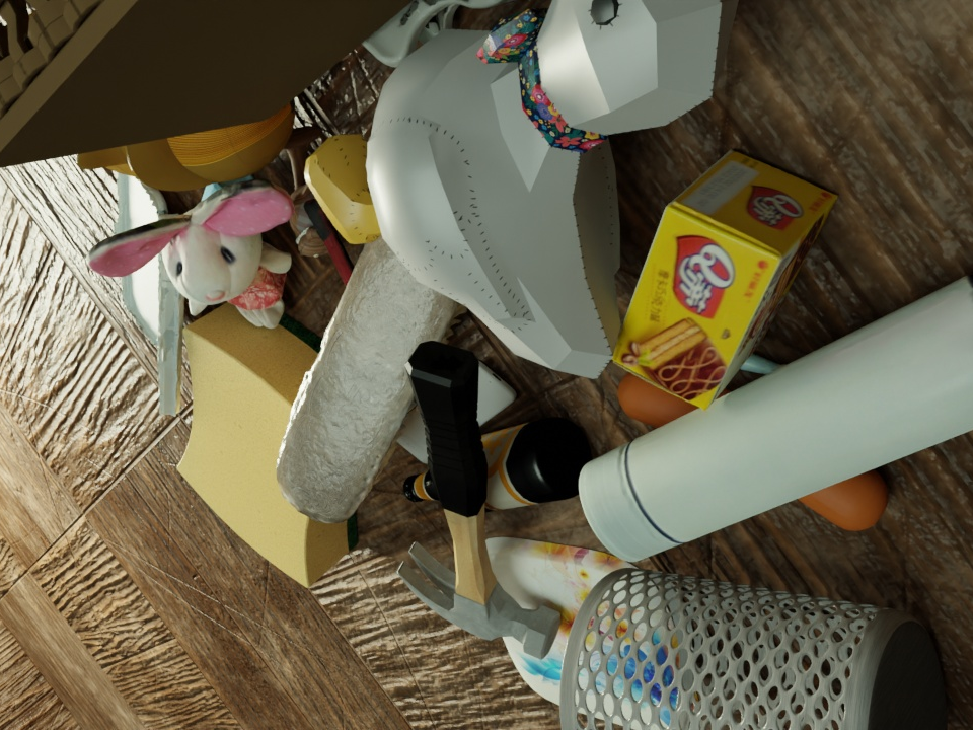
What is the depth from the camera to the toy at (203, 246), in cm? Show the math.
Edges: (87, 257), (292, 258)
Actual size parallel to the image plane: about 16.4 cm
Size in the image = sqrt((292 - 87)^2 + (258 - 257)^2) = 205 px
Focal length: about 930 px
Depth = focal length * actual size / size in the image = 930 * 16.4 / 205 = 74.4 cm
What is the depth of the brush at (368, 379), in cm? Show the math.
Edges: (413, 276), (299, 511)
Actual size parallel to the image plane: about 19.4 cm
Size in the image = sqrt((413 - 299)^2 + (511 - 276)^2) = 261 px
Depth = focal length * actual size / size in the image = 930 * 19.4 / 261 = 69.1 cm
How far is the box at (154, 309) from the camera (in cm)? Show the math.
Edges: (132, 176), (172, 415)
Actual size parallel to the image plane: about 23.7 cm
Size in the image = sqrt((172 - 132)^2 + (415 - 176)^2) = 242 px
Depth = focal length * actual size / size in the image = 930 * 23.7 / 242 = 91.1 cm
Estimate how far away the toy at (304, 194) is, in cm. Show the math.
Edges: (303, 126), (308, 257)
Actual size parallel to the image plane: about 10.1 cm
Size in the image = sqrt((308 - 303)^2 + (257 - 126)^2) = 131 px
Depth = focal length * actual size / size in the image = 930 * 10.1 / 131 = 71.7 cm
